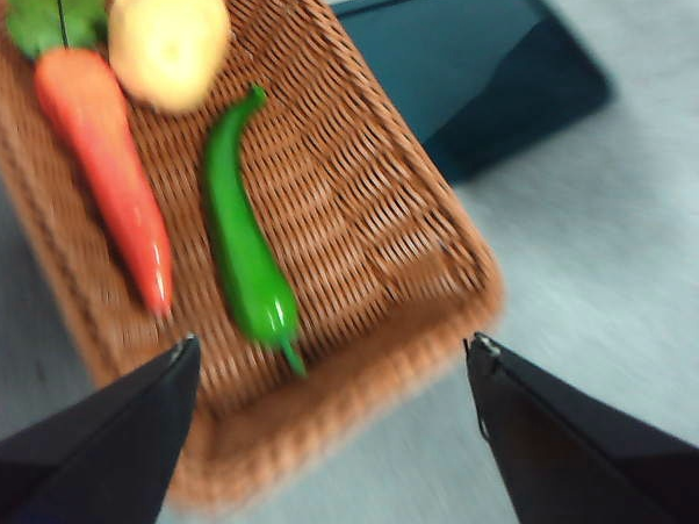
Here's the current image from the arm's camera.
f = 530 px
* **the wicker basket near (409, 268) lateral offset from the gripper axis:** 42 mm right
* **the wicker basket near (409, 268) depth along approach from the jaw tips:** 166 mm
* **end effector lateral offset to the carrot near (108, 164):** 113 mm left
* **the carrot near (108, 164) vert. offset from the tool axis, wrist cam:** 17 mm up
* **the green pepper near (244, 239) lateral side vs the fingertips:** Left
